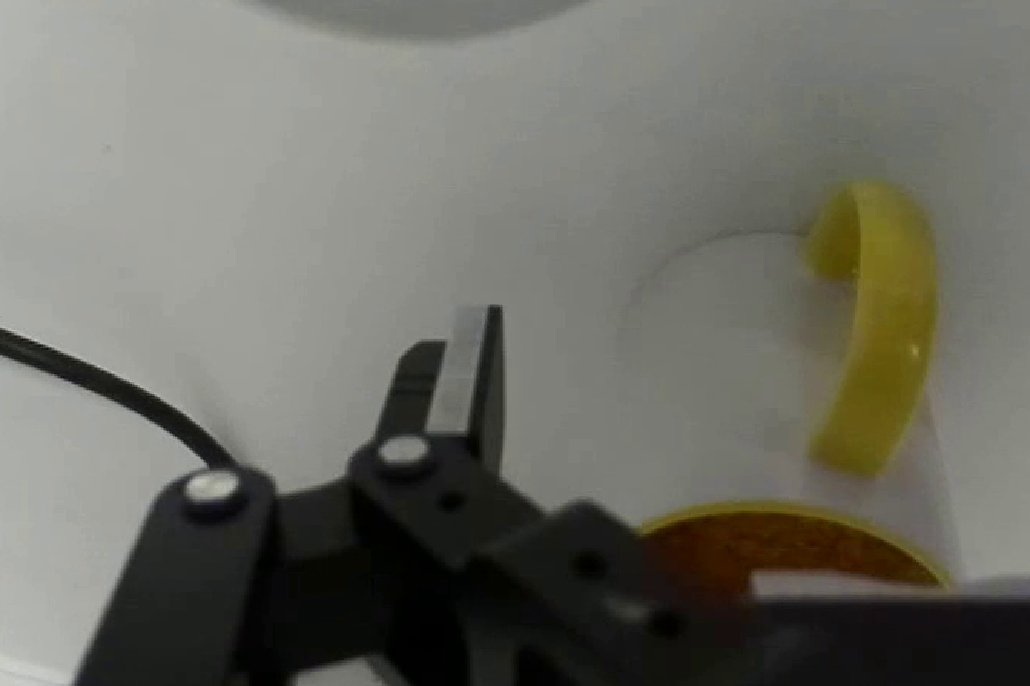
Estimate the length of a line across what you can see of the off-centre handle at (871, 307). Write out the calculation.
True size ≈ 6.2 cm
Endpoints: (868, 181), (875, 476)
Size in pixels = √((875 - 868)² + (476 - 181)²) = 295 px
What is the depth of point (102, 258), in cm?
30.9
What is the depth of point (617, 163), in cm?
26.7
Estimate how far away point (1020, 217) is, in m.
0.258
